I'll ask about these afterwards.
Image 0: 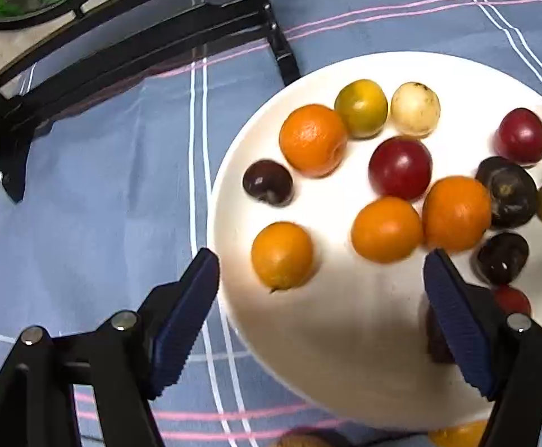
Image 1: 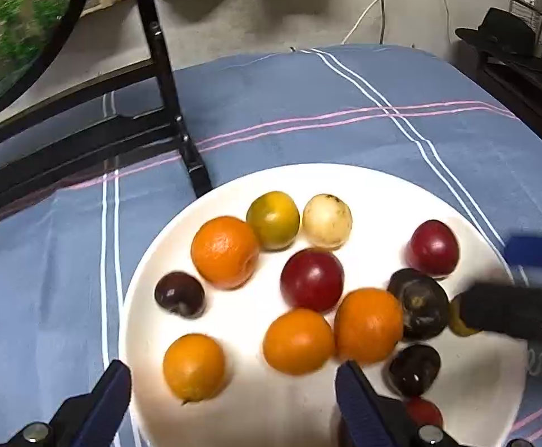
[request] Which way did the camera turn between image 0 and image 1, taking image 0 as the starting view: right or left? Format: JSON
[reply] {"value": "right"}
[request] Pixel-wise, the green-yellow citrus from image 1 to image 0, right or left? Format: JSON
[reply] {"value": "right"}
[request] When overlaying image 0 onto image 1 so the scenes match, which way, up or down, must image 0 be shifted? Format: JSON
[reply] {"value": "down"}
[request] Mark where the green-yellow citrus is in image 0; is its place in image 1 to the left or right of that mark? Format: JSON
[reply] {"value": "left"}
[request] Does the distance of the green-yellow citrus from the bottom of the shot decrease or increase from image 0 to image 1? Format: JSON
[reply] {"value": "decrease"}
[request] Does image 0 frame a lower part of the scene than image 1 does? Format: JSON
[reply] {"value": "yes"}
